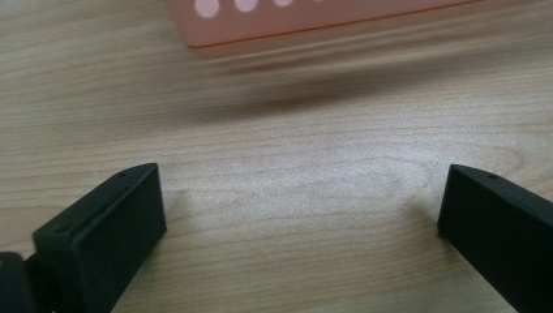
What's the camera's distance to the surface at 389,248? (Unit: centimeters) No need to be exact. That's 9cm.
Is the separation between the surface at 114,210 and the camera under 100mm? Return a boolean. True
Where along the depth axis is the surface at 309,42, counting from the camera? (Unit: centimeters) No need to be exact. I'd estimate 13cm.
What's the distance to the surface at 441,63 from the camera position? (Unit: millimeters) Approximately 126mm.
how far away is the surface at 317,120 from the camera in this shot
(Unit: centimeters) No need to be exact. 11cm from the camera.
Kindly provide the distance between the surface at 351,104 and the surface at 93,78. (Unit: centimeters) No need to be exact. approx 11cm
